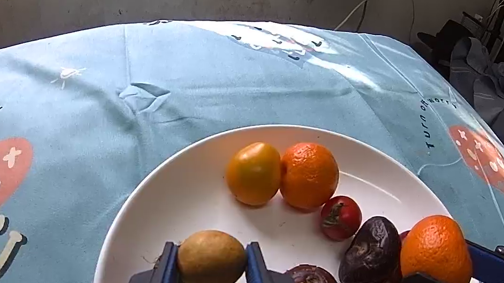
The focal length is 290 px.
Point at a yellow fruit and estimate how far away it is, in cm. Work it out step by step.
Location: (252, 173)
Edge pixels: (253, 143), (253, 206)
Size in pixels = 206 − 143 = 63 px
Physical size ≈ 4.3 cm
Depth = focal length × physical size / size in pixels = 290 × 4.3 / 63 = 19.8 cm
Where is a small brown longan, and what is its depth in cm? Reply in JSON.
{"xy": [210, 259], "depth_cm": 10.9}
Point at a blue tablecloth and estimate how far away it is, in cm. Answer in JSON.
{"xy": [69, 103], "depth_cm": 25.4}
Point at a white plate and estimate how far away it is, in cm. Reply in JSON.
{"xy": [191, 179], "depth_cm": 19.3}
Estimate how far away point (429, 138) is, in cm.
25.5
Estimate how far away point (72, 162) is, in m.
0.206
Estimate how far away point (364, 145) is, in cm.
21.5
